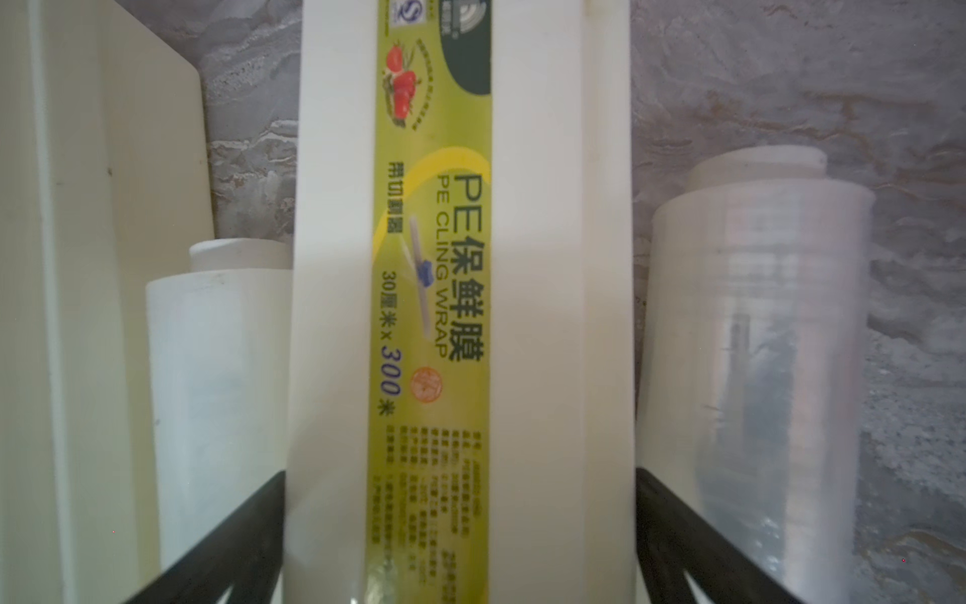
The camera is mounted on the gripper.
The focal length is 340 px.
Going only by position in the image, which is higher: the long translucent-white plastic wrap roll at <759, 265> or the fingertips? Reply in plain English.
In the image, the long translucent-white plastic wrap roll at <759, 265> appears higher than the fingertips.
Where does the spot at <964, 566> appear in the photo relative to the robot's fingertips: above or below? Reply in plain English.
In the photo, the spot at <964, 566> is below the robot's fingertips.
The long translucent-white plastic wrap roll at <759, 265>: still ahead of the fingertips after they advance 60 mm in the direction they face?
No
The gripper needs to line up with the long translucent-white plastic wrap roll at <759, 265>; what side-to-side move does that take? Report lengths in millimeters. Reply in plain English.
Something like 96 mm right.
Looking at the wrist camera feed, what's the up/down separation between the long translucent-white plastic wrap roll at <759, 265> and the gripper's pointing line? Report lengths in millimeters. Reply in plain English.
The long translucent-white plastic wrap roll at <759, 265> is 47 mm up.
